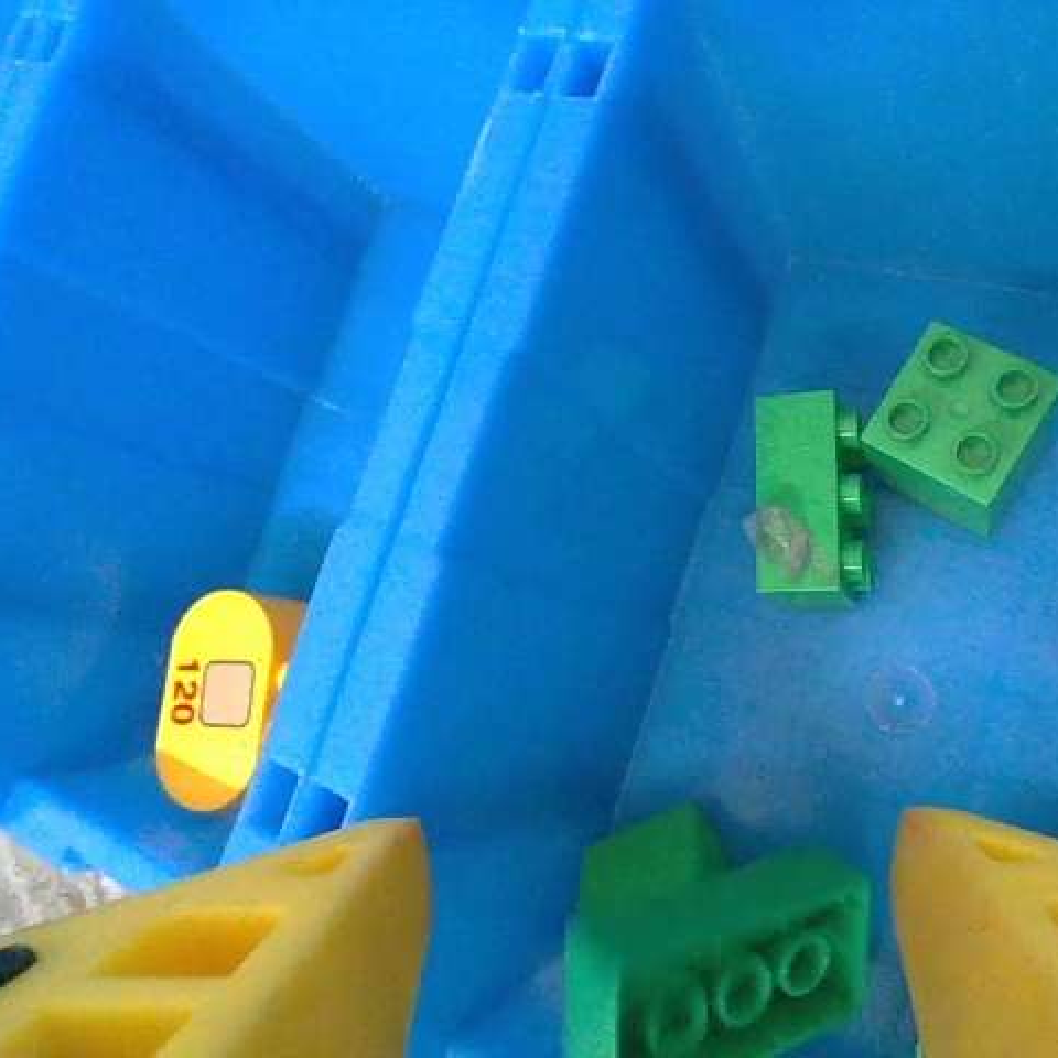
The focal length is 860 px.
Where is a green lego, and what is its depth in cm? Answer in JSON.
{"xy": [955, 424], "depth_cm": 18.4}
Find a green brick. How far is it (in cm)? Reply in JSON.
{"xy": [735, 964], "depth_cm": 15.8}
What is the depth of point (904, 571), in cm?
21.9
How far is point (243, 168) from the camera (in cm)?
25.9
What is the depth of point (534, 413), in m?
0.154
